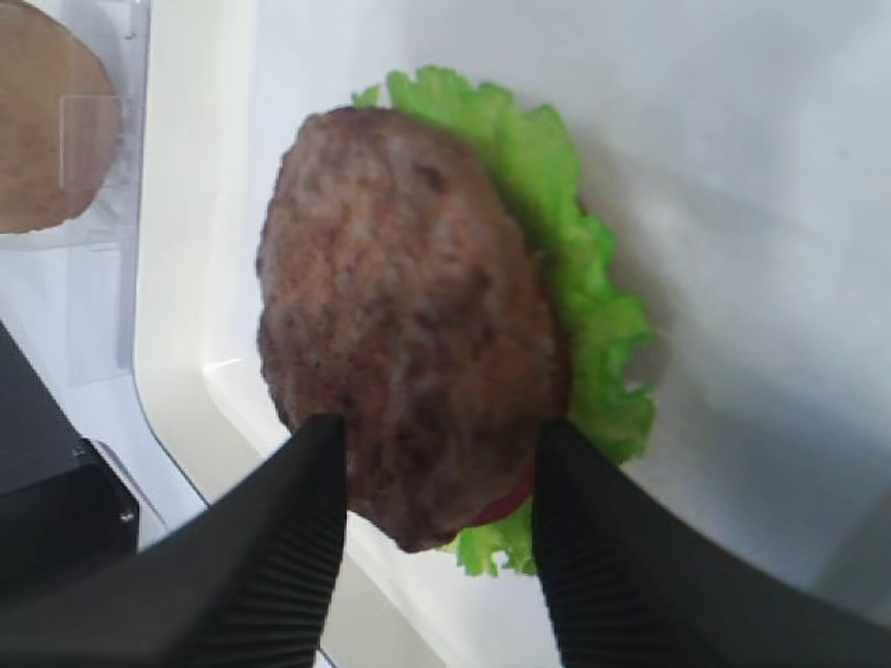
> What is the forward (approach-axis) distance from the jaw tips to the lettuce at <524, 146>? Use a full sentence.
The along-axis distance from the fingertips to the lettuce at <524, 146> works out to 2.5 cm.
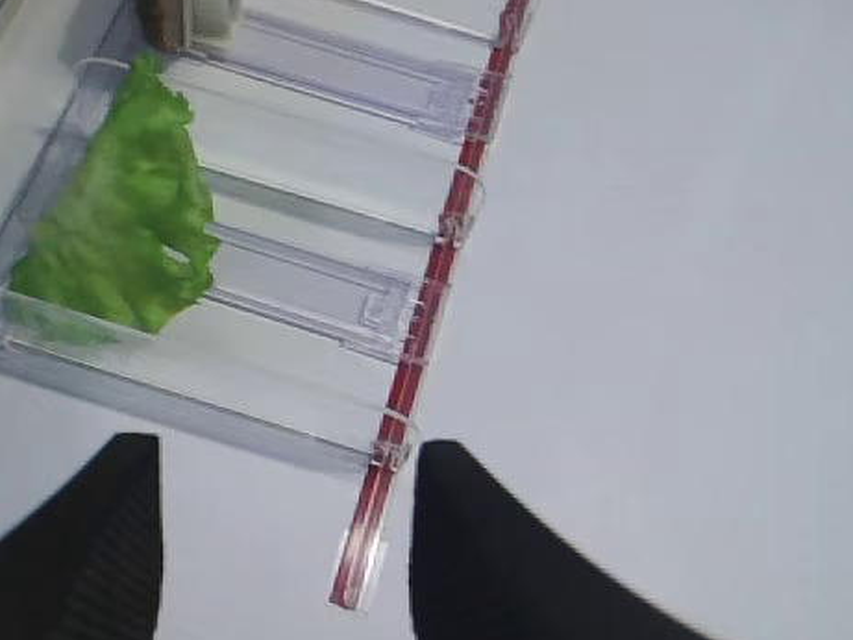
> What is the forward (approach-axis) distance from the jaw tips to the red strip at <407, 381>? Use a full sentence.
The along-axis distance from the fingertips to the red strip at <407, 381> works out to 22.8 cm.
